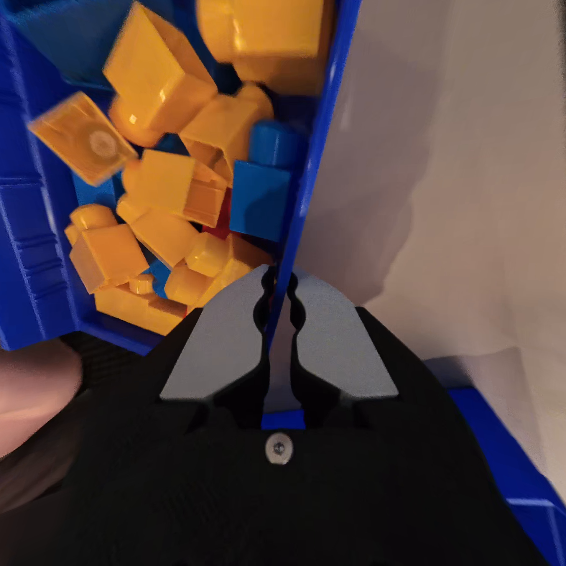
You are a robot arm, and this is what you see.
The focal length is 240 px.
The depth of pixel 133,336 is 9.3 in.
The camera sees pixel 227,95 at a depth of 5.4 in.
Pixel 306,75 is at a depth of 4.6 in.
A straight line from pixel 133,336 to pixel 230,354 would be 8.2 in long.
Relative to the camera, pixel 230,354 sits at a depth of 3.0 in.
